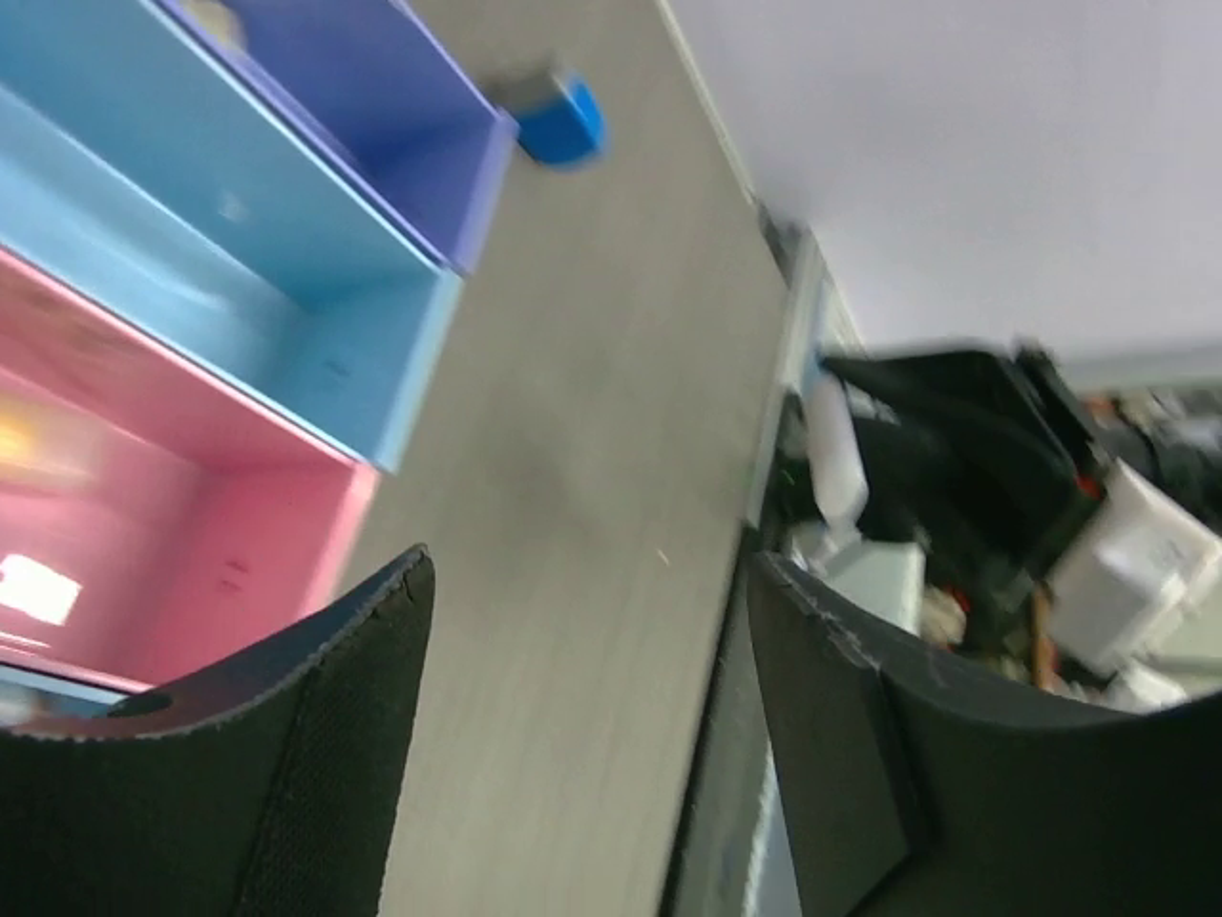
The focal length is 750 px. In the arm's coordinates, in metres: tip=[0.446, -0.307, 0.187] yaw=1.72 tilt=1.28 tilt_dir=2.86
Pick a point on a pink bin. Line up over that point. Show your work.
Pink bin: pixel (205, 526)
Where the gripper would land: (274, 567)
Offset right in the image ~ 0.002 m
Offset up in the image ~ 0.014 m
Image right, in the arm's axes = (cos(yaw), sin(yaw)) = (cos(1.72), sin(1.72)) = (-0.149, 0.989)
Image up, in the arm's axes = (-sin(yaw), cos(yaw)) = (-0.989, -0.149)
Move = offset right * image right + offset up * image up = 0.002 * (-0.149, 0.989) + 0.014 * (-0.989, -0.149) = (-0.014, 0.000) m
New position = tip + move = (0.446, -0.307) + (-0.014, 0.000) = (0.432, -0.307) m
Length of the move = sqrt((-0.014)**2 + 0.000**2) = 0.014 m
Lined up before the move (within 0.02 m)? 0.014 < 0.02, so yes
